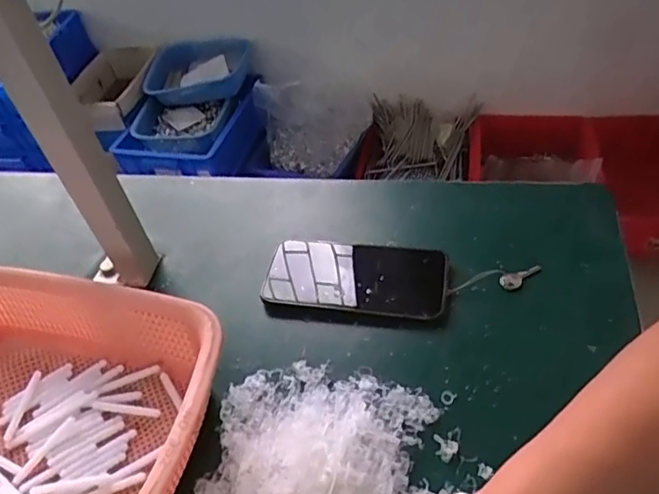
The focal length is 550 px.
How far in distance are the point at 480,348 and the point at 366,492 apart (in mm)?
146

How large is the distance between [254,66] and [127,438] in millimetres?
1215

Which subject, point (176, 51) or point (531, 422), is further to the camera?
point (176, 51)

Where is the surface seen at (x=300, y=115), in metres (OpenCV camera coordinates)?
(-0.069, -0.313, 1.314)

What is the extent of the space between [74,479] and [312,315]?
0.216 metres

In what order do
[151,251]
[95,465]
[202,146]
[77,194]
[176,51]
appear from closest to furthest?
1. [95,465]
2. [77,194]
3. [151,251]
4. [202,146]
5. [176,51]

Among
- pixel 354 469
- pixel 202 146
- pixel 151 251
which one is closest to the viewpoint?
pixel 354 469

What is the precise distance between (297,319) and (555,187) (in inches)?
11.05

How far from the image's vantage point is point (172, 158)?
133.4 centimetres

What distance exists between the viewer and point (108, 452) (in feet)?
1.354

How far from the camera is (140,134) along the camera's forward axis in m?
1.367

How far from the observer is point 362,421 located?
1.285 ft

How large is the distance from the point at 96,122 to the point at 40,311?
1042 millimetres

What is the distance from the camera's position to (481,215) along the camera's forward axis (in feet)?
1.773

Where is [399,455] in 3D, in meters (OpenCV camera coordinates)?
(0.048, 0.145, 0.382)

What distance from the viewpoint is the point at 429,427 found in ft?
1.306

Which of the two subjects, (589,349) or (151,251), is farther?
(151,251)

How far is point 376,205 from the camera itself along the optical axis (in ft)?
1.820

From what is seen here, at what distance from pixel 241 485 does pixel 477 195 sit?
345 millimetres

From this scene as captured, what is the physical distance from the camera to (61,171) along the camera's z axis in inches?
17.24

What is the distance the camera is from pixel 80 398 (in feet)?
1.449

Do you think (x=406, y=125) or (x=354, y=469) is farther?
(x=406, y=125)

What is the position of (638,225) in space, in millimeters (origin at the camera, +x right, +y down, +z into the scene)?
(703, -48, 1254)
